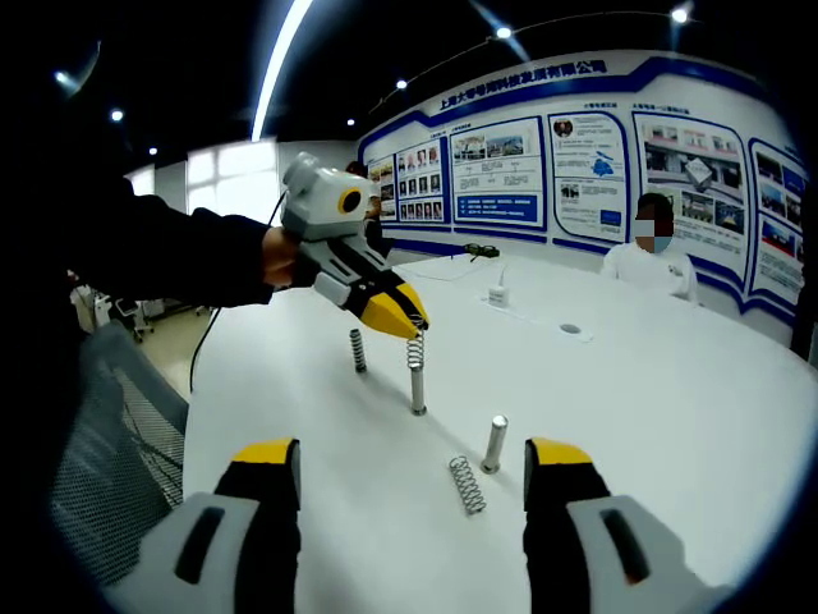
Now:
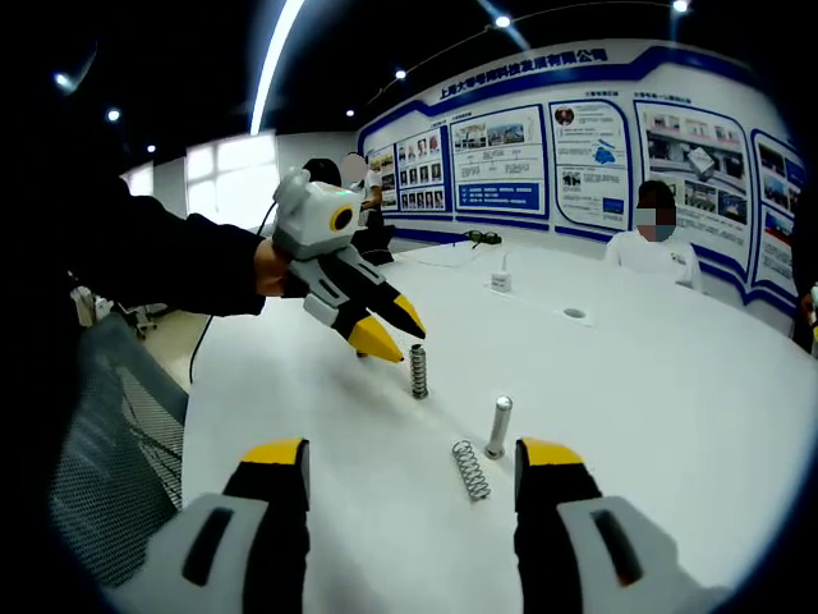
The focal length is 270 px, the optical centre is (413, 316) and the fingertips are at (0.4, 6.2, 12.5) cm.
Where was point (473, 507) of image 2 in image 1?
[469, 519]
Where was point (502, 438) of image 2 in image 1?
[498, 454]
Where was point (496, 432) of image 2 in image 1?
[492, 449]
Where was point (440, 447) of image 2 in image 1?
[437, 462]
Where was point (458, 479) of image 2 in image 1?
[454, 492]
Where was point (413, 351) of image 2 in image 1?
[412, 369]
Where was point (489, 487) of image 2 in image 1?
[484, 501]
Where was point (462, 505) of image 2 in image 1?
[457, 518]
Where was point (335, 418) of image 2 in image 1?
[334, 430]
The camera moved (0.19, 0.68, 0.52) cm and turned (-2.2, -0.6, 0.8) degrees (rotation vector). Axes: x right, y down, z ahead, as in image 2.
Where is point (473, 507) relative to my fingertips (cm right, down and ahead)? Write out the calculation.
In image 1: (469, 519)
Lens distortion: too large to triangulate
Depth ≈ 15.1 cm
Right of the camera ≈ 4.2 cm
Down from the camera ≈ 13.3 cm
Offset = (right, down, depth) − fingertips = (4.2, 13.3, 15.1) − (0.4, 6.2, 12.5) = (3.8, 7.1, 2.6) cm
Between the fingers? no
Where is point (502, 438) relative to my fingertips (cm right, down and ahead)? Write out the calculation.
In image 1: (498, 454)
Lens distortion: too large to triangulate
Depth ≈ 18.2 cm
Right of the camera ≈ 6.8 cm
Down from the camera ≈ 9.2 cm
Offset = (right, down, depth) − fingertips = (6.8, 9.2, 18.2) − (0.4, 6.2, 12.5) = (6.4, 3.0, 5.7) cm
Between the fingers? no
